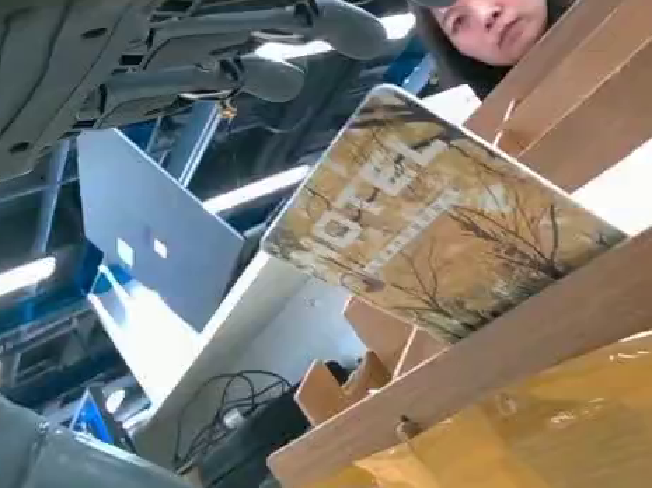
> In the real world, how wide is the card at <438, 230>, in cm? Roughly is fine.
roughly 4 centimetres
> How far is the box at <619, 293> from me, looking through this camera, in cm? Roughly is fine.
roughly 9 centimetres
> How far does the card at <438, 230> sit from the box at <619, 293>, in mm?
roughly 30 millimetres
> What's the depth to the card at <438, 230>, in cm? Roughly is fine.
roughly 10 centimetres
